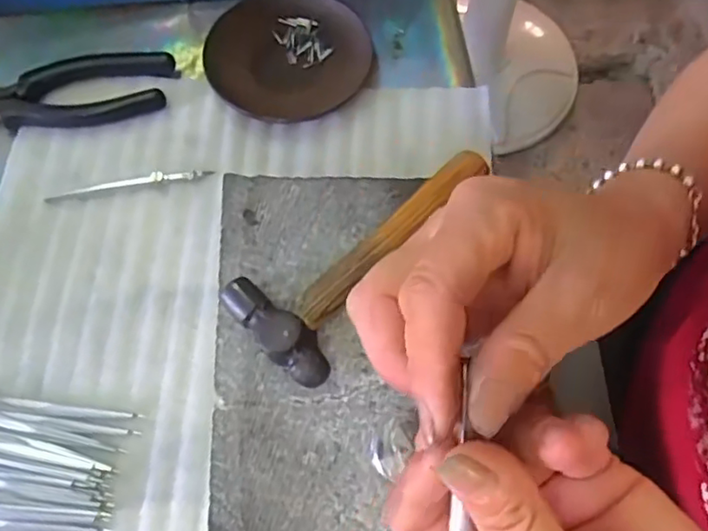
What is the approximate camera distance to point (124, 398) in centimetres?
33.9

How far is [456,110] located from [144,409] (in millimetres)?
280

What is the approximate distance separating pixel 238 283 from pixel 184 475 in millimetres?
116

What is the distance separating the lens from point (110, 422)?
1.094ft

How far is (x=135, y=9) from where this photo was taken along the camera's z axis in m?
0.45

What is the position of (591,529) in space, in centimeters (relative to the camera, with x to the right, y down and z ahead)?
(8.1, 9.0, 20.2)

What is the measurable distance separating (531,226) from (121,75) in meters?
0.34

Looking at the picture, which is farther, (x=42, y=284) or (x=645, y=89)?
(x=645, y=89)

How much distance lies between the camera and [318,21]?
1.448ft

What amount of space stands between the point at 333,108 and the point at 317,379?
20.8cm

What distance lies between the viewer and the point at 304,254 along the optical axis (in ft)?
1.03

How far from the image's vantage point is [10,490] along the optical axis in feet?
1.03

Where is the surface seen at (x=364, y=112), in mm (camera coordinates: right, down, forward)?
(7, -105, 409)

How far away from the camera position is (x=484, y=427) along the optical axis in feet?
0.55

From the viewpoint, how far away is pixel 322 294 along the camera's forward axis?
11.41 inches

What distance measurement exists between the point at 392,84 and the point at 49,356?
0.29 metres

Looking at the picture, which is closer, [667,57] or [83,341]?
[83,341]

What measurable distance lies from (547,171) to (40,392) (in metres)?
0.92

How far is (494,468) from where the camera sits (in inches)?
6.61

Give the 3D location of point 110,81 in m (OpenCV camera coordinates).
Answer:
(-0.171, -0.130, 0.418)

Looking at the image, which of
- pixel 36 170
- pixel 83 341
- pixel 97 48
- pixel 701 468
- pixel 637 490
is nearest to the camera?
pixel 637 490

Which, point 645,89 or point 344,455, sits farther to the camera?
point 645,89

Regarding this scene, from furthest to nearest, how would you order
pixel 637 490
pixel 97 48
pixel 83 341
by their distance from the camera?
pixel 97 48, pixel 83 341, pixel 637 490
